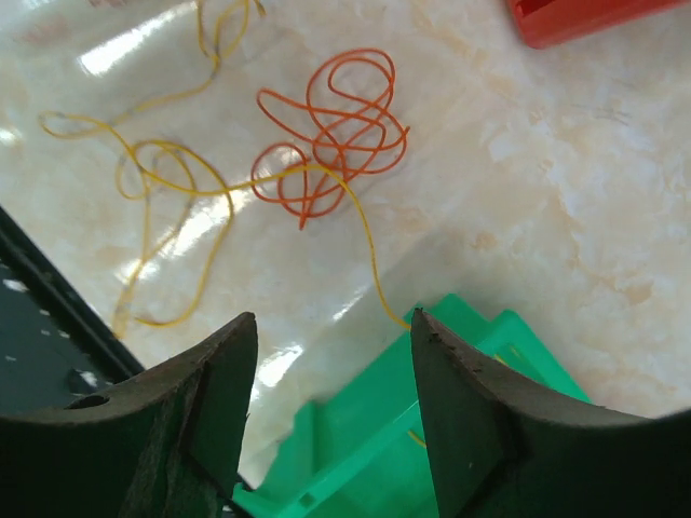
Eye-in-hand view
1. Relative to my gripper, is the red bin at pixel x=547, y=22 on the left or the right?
I'd say right.
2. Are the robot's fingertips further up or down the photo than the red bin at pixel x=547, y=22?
The robot's fingertips are further down in the photo.
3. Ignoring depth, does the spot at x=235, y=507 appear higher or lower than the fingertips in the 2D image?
The spot at x=235, y=507 is lower in the 2D image.
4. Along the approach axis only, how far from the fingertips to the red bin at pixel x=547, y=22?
The red bin at pixel x=547, y=22 is 127 mm ahead.
